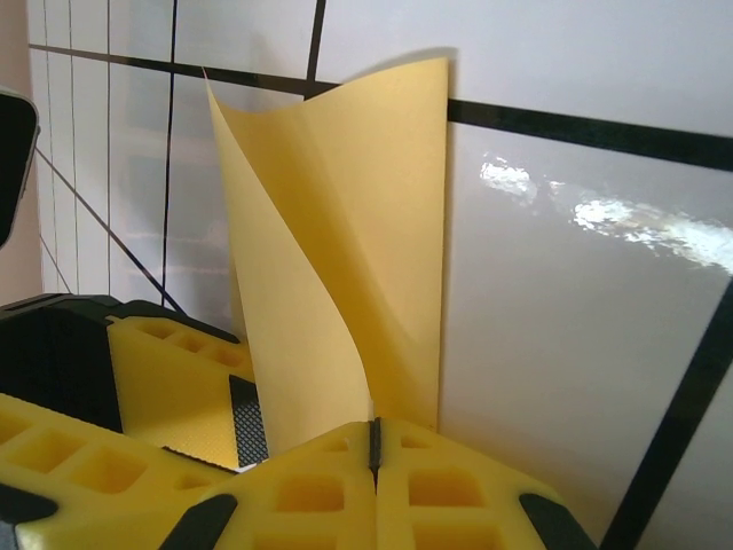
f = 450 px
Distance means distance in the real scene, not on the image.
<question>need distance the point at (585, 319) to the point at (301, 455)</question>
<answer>51 millimeters</answer>
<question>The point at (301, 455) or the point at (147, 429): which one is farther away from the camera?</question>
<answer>The point at (147, 429)</answer>
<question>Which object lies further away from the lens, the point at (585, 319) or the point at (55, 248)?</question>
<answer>The point at (55, 248)</answer>
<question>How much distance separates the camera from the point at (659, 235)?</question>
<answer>62 millimeters</answer>
